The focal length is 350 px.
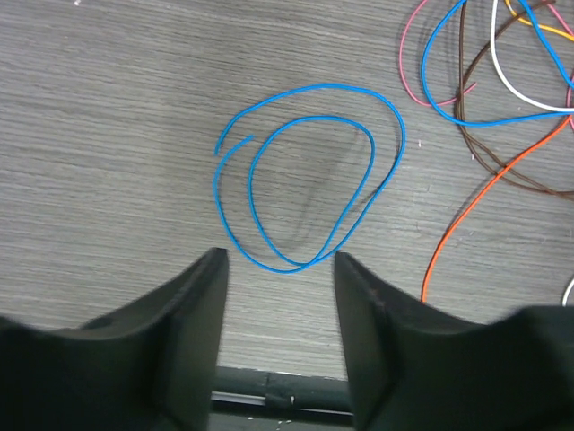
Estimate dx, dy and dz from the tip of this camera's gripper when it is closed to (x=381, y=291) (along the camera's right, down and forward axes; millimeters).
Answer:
(29, 2, -52)

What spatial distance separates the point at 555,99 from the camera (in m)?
0.20

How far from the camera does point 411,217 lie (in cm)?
22.2

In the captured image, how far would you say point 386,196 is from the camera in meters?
0.22

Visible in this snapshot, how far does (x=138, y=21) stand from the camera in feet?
0.61

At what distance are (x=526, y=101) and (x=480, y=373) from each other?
0.701 feet

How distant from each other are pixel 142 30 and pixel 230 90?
55 millimetres

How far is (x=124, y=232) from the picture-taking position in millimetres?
219

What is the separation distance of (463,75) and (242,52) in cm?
12.5

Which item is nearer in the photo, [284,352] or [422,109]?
[422,109]

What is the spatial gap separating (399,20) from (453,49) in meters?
0.04

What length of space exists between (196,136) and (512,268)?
22.1 centimetres

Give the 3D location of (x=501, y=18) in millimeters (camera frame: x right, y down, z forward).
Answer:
(117, -108, 190)

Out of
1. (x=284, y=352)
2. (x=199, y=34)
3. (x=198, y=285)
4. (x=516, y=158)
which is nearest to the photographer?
(x=198, y=285)

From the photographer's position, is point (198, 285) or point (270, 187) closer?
point (198, 285)

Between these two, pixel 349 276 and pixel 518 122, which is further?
pixel 518 122

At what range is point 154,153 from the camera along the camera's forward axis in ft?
0.68

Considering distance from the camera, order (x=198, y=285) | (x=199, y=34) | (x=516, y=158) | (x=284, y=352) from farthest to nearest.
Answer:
1. (x=284, y=352)
2. (x=516, y=158)
3. (x=199, y=34)
4. (x=198, y=285)

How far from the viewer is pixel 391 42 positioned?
192 millimetres

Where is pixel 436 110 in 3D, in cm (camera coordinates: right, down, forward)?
(8.6, -6.2, 20.4)

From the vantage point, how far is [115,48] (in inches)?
7.46

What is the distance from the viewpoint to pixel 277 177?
21.2cm

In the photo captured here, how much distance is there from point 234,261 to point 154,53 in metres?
0.13

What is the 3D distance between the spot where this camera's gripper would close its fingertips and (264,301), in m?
0.10

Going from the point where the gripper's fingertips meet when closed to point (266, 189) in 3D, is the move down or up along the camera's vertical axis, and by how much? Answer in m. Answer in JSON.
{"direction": "up", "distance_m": 0.035}

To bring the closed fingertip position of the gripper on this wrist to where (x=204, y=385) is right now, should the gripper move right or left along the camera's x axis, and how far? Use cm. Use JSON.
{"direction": "left", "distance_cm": 2.2}

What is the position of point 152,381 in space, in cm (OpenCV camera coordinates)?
(-2.5, 3.0, 6.4)
